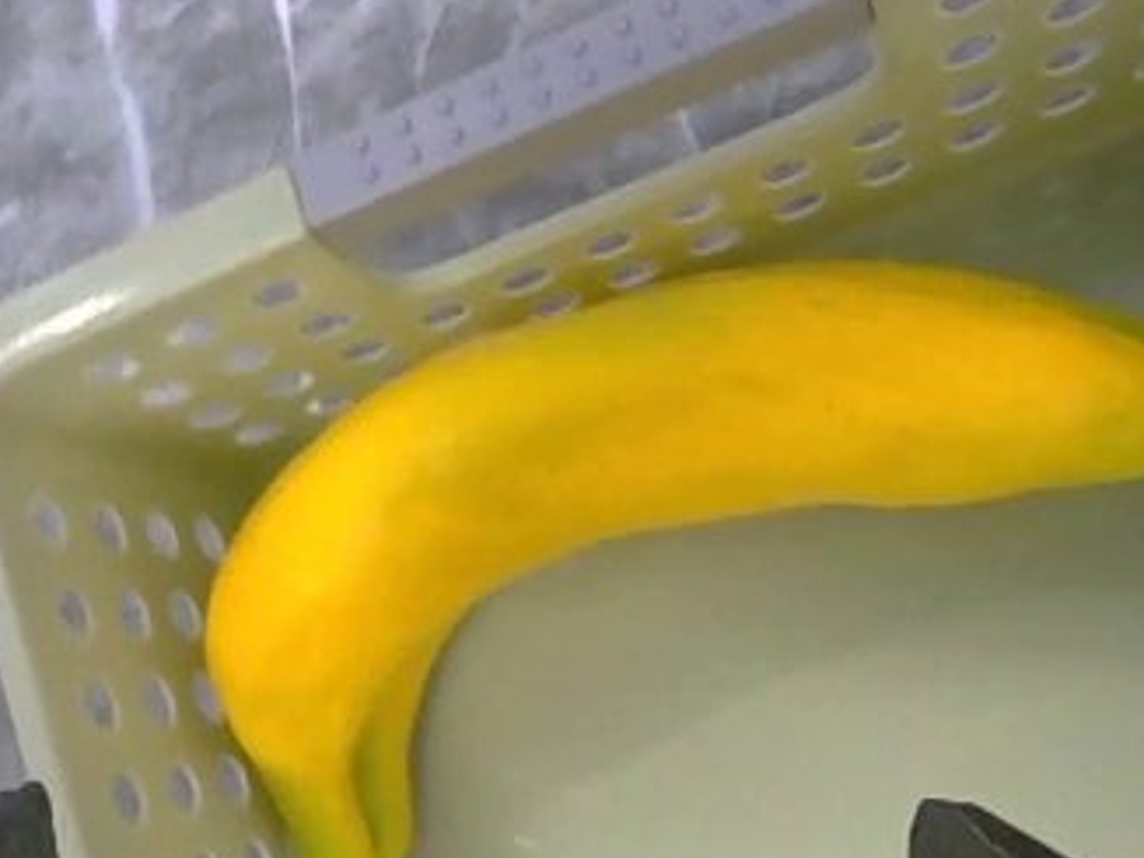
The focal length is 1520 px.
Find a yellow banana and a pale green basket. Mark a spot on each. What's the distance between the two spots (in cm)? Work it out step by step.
Yellow banana: pixel (627, 439), depth ≈ 20.8 cm
Pale green basket: pixel (572, 71), depth ≈ 19.7 cm
Difference in the image plane ≈ 4.7 cm
Depth difference = 20.8 - 19.7 = 1.1 cm
Total distance = √(difference in the image plane² + depth difference²) = √(4.7² + 1.1²) = 4.8 cm
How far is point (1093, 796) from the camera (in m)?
0.26
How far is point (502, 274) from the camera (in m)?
0.24
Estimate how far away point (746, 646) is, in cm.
27.1
